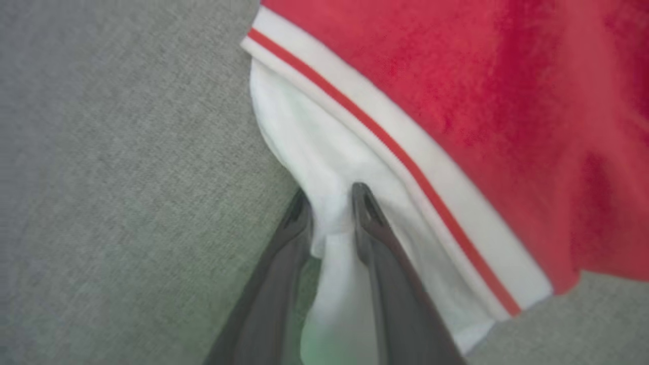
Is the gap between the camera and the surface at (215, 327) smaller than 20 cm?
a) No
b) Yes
b

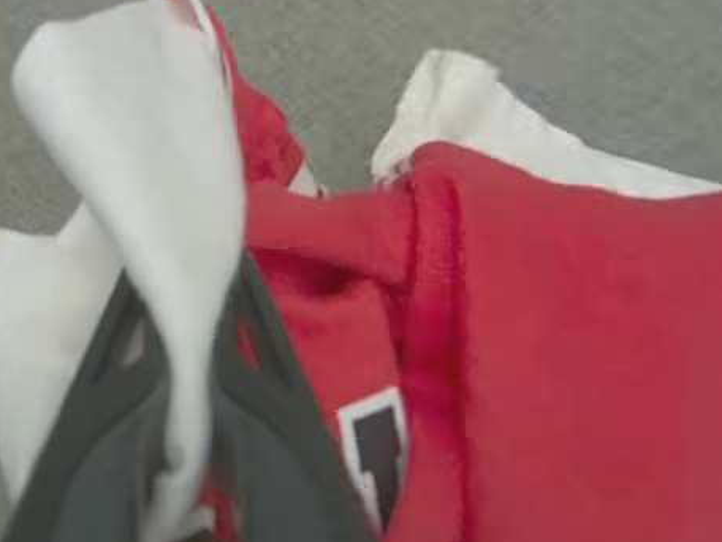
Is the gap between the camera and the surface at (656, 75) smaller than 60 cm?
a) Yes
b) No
a

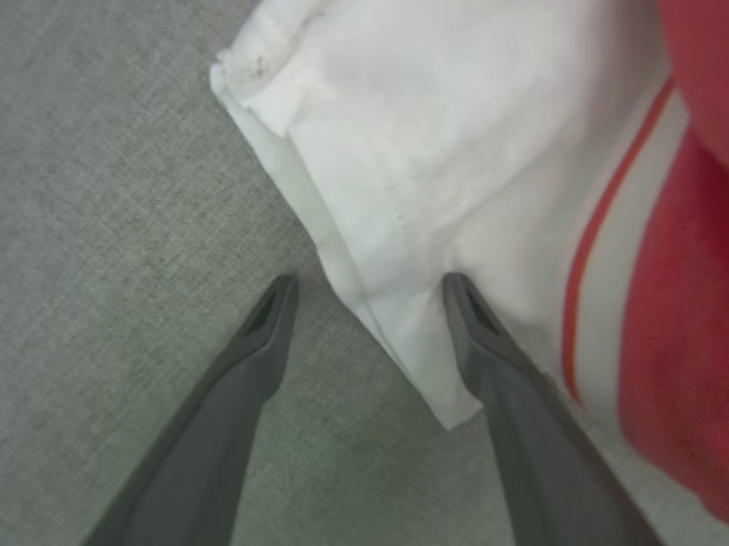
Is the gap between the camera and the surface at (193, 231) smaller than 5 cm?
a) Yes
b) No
b

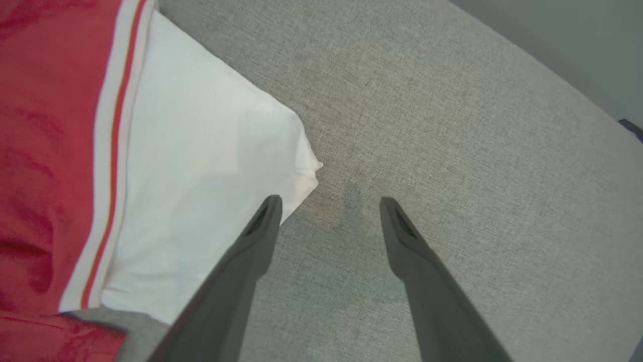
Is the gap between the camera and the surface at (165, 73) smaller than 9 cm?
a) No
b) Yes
a

